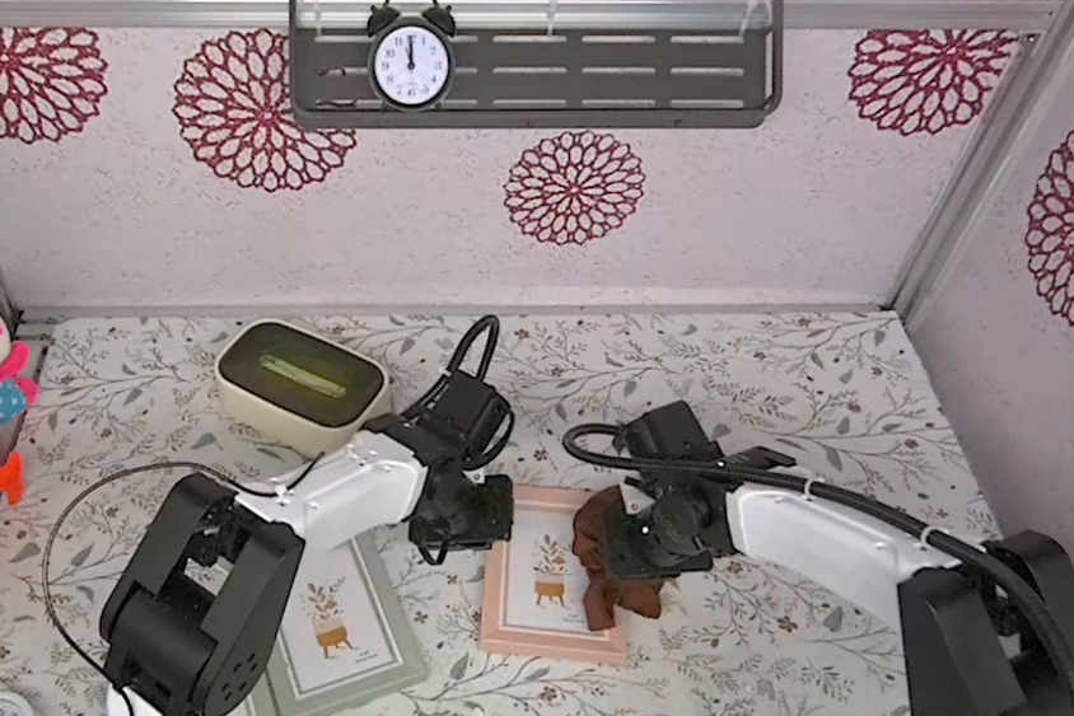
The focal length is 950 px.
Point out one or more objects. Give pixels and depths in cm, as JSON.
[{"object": "cream tissue box", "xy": [279, 387], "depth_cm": 107.9}, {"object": "black alarm clock", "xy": [411, 34], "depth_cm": 90.6}]
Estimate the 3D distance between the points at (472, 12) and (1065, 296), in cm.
68.2
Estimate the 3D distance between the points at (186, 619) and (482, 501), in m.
0.395
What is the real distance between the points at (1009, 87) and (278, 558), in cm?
95.8
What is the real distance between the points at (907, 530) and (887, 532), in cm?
1.3
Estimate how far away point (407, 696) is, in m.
0.912
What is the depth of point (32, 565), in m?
1.012
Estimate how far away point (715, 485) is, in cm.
68.8
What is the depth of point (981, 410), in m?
1.124
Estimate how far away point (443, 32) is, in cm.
90.8
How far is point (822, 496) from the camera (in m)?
0.629
